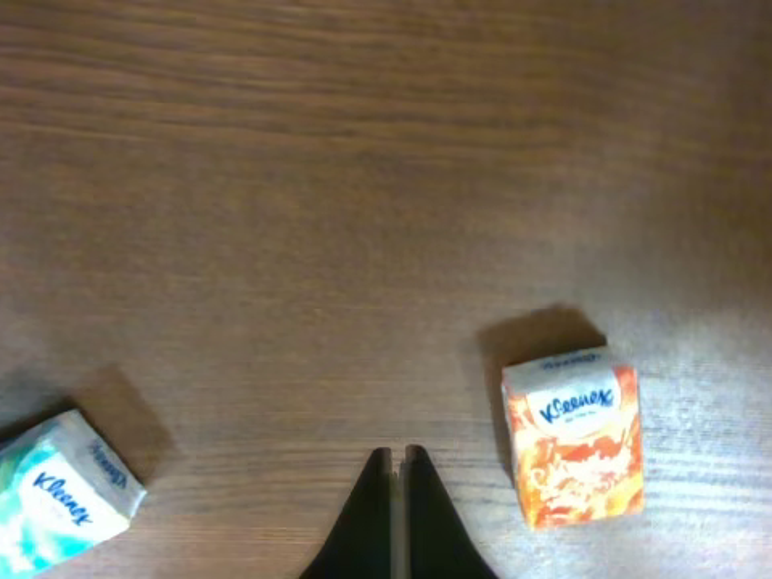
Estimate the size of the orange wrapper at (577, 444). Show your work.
Actual size ≈ 7.4 cm
Opposite edges: (565, 354), (588, 519)
Size in the image = √((588 - 565)² + (519 - 354)²) = 167 px
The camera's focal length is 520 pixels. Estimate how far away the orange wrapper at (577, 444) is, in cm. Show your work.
Distance from the camera = focal length × actual size / size in the image = 520 × 7.4 / 167 = 23.0 cm
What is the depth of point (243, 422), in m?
0.232
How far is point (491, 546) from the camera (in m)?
0.267
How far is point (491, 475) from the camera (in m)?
0.252
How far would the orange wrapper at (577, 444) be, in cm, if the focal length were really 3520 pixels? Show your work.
Distance from the camera = focal length × actual size / size in the image = 3520 × 7.4 / 167 = 156.0 cm
